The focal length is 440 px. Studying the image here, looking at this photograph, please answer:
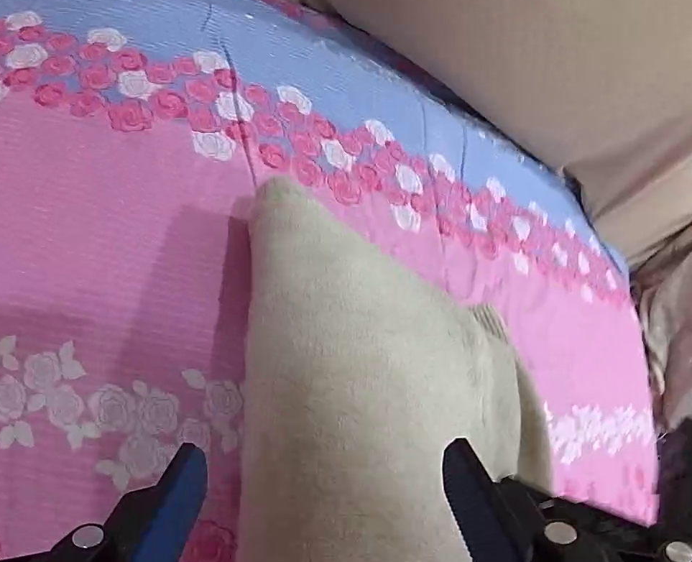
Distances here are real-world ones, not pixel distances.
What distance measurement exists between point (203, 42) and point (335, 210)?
22.2 centimetres

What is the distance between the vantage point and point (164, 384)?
22.9 cm

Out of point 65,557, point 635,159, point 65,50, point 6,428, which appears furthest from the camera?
point 635,159

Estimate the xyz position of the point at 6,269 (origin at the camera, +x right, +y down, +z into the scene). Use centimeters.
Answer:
(-19.4, -1.3, 19.8)

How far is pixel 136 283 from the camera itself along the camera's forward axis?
0.803 ft

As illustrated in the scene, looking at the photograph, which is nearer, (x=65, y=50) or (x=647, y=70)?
(x=65, y=50)

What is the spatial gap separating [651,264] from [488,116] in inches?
20.23

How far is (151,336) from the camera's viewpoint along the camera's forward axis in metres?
0.237

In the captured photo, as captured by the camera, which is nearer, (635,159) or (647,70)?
(647,70)

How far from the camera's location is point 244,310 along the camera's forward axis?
0.280 metres

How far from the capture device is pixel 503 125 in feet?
2.075

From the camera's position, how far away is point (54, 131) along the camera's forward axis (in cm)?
25.0

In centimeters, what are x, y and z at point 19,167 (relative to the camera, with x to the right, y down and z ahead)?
(-21.1, -8.2, 22.5)

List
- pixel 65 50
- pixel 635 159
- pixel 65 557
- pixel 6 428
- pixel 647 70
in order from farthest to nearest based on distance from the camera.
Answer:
pixel 635 159, pixel 647 70, pixel 65 50, pixel 6 428, pixel 65 557

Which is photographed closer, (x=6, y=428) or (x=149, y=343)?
(x=6, y=428)

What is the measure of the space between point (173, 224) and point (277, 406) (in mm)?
147

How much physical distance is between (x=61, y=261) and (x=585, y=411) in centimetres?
57.4

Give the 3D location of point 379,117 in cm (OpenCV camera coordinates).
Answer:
(4.0, -18.8, 48.2)

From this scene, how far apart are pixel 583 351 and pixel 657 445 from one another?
0.335m

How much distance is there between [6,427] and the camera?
0.166 m

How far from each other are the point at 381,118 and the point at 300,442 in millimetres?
396

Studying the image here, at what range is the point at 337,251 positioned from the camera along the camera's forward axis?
0.872ft

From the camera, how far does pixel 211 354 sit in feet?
0.833
